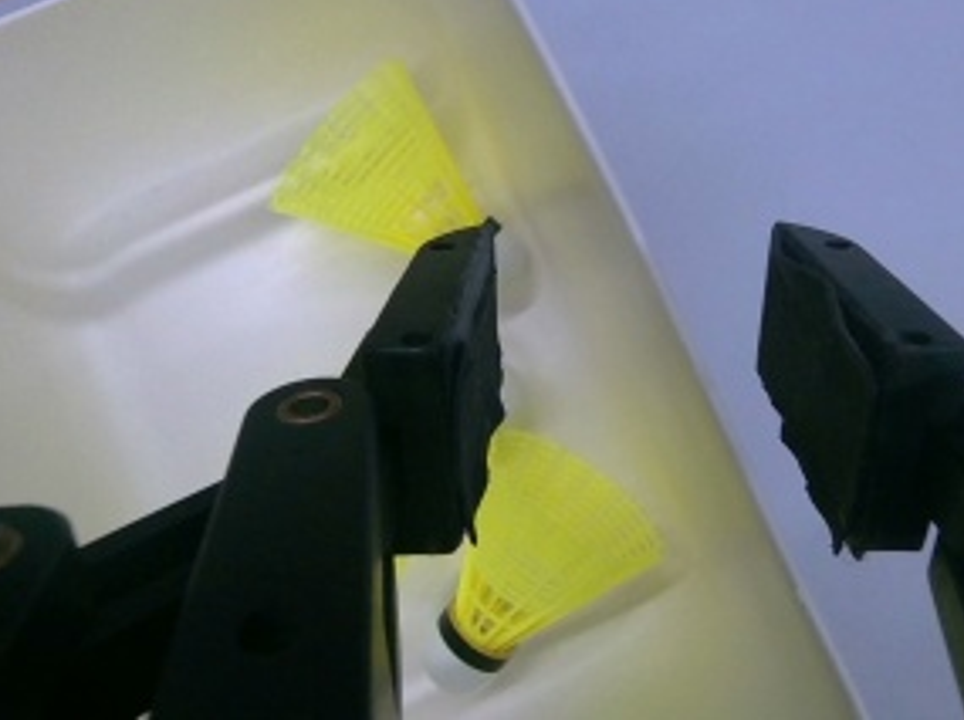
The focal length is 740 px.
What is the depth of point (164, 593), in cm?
6.7
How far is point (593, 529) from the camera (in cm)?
23.9
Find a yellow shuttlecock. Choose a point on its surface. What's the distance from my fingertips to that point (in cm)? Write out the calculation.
Where the fingertips would meet: at (647, 327), depth ≈ 11.2 cm
Yellow shuttlecock: at (370, 184), depth ≈ 23.5 cm
Ahead = object depth - fingertip depth = 23.5 - 11.2 = 12.3 cm
Right of the fingertips ≈ -7.8 cm
Down from the fingertips ≈ -4.4 cm
Straight-line distance = sqrt(ahead^2 + right^2 + down^2) = sqrt(12.3^2 + (-7.8)^2 + (-4.4)^2) = 15.2 cm
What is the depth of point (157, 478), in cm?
25.7
